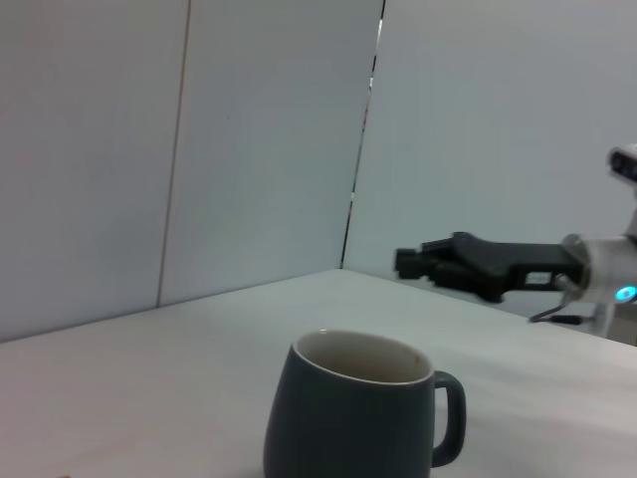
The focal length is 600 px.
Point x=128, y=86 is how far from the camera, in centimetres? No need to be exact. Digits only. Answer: 55
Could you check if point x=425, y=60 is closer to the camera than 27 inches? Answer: No
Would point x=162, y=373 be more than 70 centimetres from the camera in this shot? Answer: No
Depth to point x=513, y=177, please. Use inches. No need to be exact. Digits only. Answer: 34
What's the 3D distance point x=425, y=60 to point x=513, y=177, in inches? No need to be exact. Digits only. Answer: 9
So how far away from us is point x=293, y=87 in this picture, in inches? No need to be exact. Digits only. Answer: 30
